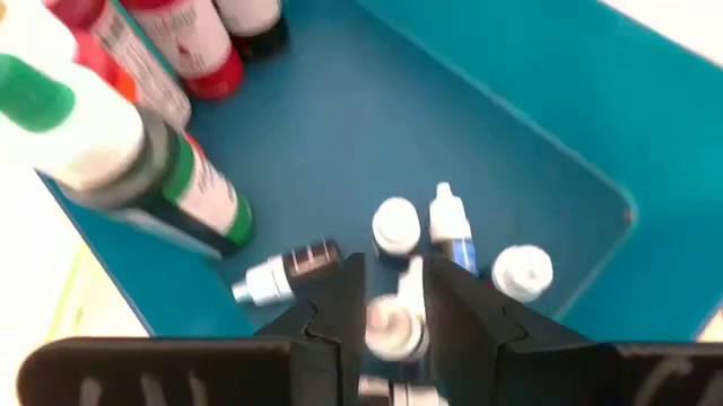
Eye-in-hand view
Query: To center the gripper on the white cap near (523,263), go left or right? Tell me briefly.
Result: Right, I think.
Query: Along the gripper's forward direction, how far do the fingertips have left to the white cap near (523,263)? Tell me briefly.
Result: Approximately 1.3 centimetres.
